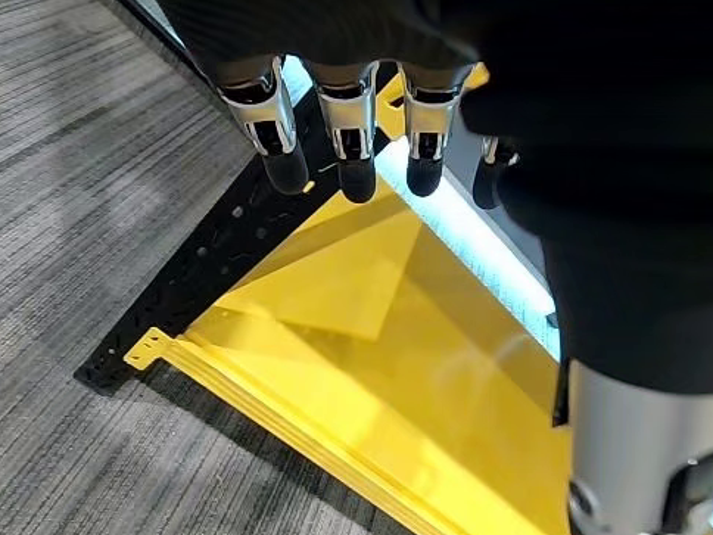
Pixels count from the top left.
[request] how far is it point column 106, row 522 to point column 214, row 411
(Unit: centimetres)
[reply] I get 15.8 centimetres.
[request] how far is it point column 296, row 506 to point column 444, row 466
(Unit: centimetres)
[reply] I get 21.4 centimetres.
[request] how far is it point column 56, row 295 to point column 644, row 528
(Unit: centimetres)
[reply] I get 60.0 centimetres.
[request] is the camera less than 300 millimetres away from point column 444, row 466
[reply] no
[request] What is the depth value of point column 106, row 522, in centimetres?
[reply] 45.9 centimetres, roughly.
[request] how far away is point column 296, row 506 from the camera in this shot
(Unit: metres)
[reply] I'd say 0.581 metres.
